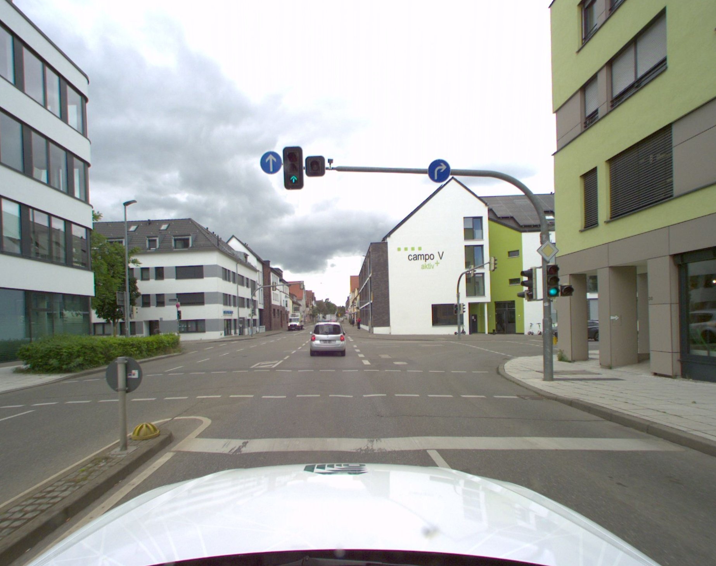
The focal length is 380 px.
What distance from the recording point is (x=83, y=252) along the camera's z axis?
20007mm

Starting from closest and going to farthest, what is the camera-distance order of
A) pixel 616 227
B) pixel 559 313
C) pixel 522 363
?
pixel 616 227 < pixel 522 363 < pixel 559 313

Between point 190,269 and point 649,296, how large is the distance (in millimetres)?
37109

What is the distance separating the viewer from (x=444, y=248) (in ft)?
132

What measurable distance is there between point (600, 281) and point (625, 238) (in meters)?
1.58

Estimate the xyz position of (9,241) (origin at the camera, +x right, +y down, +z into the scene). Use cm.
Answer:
(-1559, -185, 1583)

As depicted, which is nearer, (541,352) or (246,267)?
(541,352)

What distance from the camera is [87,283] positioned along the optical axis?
19.7 meters

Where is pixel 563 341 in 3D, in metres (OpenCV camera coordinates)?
(7.78, 2.25, 14.91)

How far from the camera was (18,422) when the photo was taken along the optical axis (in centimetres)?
604

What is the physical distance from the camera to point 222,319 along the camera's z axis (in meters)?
38.6

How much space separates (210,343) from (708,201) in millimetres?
31171

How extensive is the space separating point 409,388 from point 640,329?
8.69m

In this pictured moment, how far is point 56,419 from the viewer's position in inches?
239

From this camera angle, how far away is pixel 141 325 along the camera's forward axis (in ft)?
121

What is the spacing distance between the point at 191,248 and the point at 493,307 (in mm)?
32725

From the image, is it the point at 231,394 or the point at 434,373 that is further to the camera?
the point at 434,373

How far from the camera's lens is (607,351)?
12541mm

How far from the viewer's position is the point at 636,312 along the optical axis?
1250cm

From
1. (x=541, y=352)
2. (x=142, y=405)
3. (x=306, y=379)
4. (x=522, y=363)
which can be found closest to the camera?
(x=142, y=405)

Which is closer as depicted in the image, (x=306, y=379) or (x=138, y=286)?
(x=306, y=379)

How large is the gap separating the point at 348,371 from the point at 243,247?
1934 inches

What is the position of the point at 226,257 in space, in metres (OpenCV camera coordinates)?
(-14.88, -2.75, 41.38)
